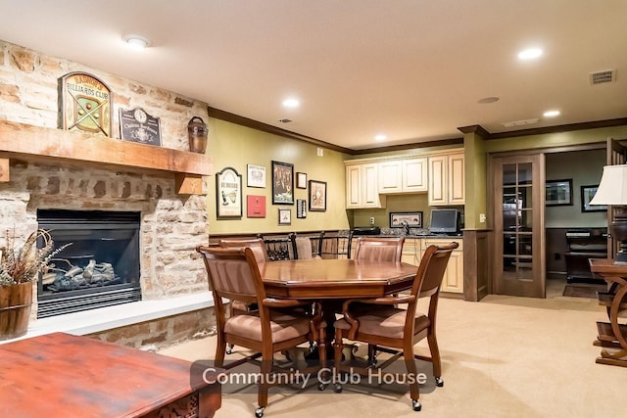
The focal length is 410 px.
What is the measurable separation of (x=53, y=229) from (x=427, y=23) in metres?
3.08

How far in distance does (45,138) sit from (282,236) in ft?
10.0

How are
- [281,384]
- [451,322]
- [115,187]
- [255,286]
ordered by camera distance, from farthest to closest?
[451,322]
[115,187]
[281,384]
[255,286]

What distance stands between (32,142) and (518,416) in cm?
340

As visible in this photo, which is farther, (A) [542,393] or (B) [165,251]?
(B) [165,251]

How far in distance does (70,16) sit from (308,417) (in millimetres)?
2686

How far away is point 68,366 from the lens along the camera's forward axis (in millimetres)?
1270

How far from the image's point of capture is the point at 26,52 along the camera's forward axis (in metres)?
2.86

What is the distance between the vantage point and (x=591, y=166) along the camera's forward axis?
7402 mm

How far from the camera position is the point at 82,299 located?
3312 mm

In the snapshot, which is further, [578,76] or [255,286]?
[578,76]

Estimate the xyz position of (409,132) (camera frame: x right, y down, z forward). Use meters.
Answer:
(1.33, -1.07, 5.68)

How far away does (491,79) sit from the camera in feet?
11.7

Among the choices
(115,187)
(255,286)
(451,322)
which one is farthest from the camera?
(451,322)

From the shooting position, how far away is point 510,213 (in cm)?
583

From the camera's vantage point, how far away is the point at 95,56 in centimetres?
301

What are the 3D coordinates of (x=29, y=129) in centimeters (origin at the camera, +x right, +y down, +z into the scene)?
(-188, -53, 269)

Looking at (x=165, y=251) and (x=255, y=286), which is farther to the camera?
(x=165, y=251)

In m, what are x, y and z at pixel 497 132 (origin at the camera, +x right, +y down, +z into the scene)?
(2.61, -1.08, 5.77)

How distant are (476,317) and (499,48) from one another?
9.54 ft

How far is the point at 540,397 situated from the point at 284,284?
170 cm

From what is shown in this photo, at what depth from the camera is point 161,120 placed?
376cm

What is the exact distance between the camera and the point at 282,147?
549cm
